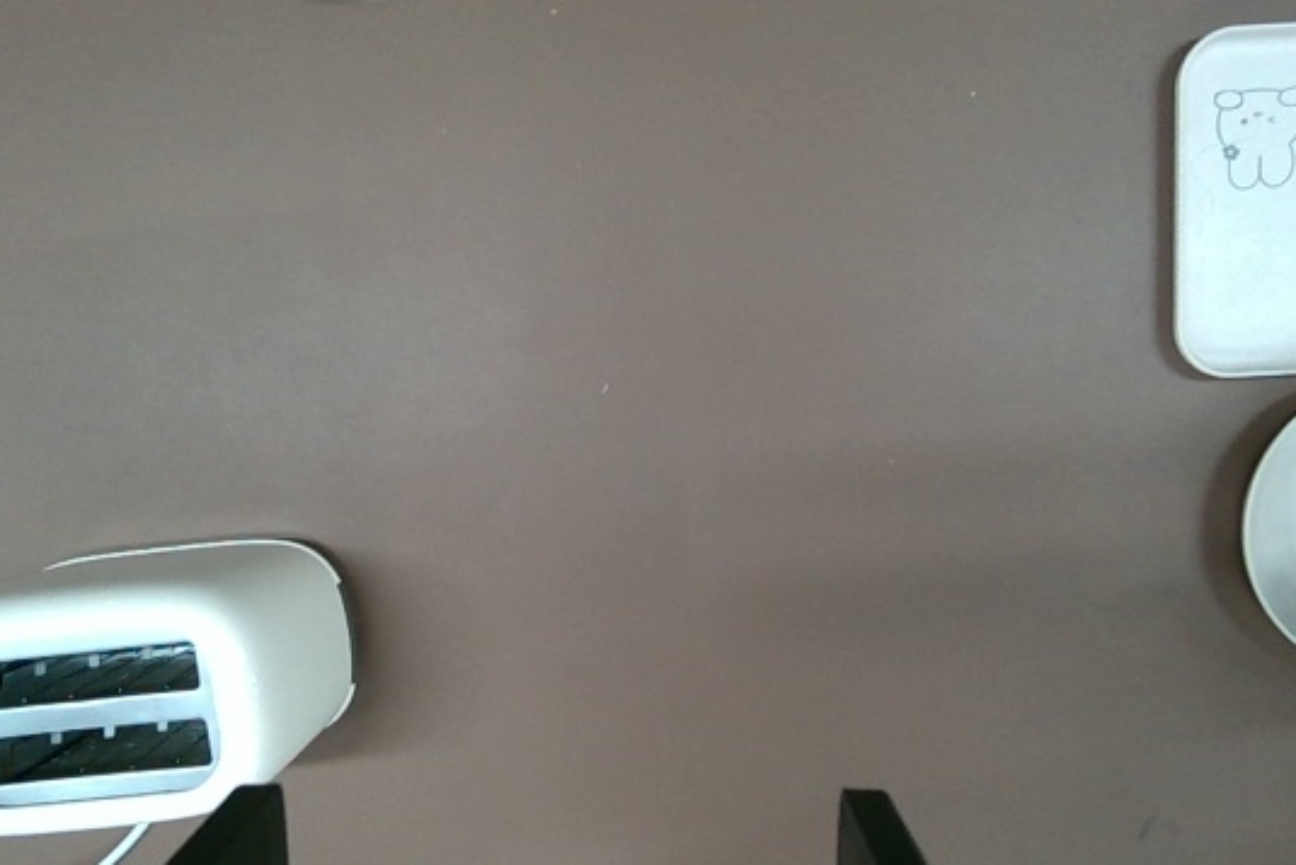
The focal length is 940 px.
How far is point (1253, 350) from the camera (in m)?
0.62
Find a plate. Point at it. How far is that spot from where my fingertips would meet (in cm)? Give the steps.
Where the fingertips would meet: pixel (561, 845), depth ≈ 16.4 cm
Plate: pixel (1282, 102), depth ≈ 60.3 cm
Ahead = object depth − fingertip depth = 60.3 − 16.4 = 43.9 cm
Right of the fingertips ≈ 44.0 cm
Down from the fingertips ≈ -31.3 cm
Straight-line distance = √(ahead² + right² + down²) = √(43.9² + 44.0² + (-31.3)²) = 69.6 cm
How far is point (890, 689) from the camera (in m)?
0.65
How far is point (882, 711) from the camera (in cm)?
64.9
